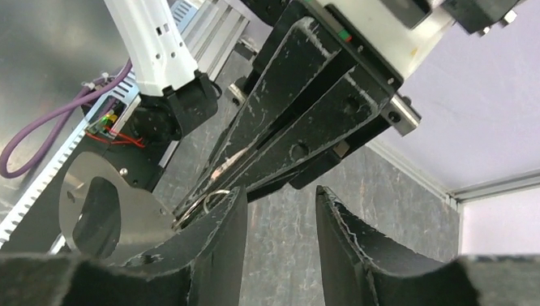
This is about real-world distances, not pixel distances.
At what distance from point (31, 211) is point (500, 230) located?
92.4cm

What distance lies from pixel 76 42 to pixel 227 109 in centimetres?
24.6

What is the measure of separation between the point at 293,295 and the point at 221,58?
435mm

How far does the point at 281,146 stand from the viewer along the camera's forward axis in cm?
16.3

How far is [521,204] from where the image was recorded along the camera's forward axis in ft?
2.597

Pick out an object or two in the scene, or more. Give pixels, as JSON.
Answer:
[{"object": "ring", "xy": [204, 201]}]

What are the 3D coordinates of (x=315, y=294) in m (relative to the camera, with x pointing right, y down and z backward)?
(0.079, 0.242, -0.595)

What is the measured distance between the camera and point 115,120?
1.712 ft

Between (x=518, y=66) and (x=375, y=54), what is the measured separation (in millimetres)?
599

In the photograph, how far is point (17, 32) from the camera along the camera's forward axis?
48.8 cm

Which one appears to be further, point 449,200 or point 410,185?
point 449,200

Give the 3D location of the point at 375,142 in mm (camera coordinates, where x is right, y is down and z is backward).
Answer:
(252, -25, -822)

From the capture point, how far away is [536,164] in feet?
2.487

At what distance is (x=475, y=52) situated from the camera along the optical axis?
0.594m

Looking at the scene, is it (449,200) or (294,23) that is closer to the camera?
(294,23)

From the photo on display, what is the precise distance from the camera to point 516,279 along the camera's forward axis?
0.032m

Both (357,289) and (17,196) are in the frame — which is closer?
(357,289)

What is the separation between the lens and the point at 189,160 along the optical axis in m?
0.559
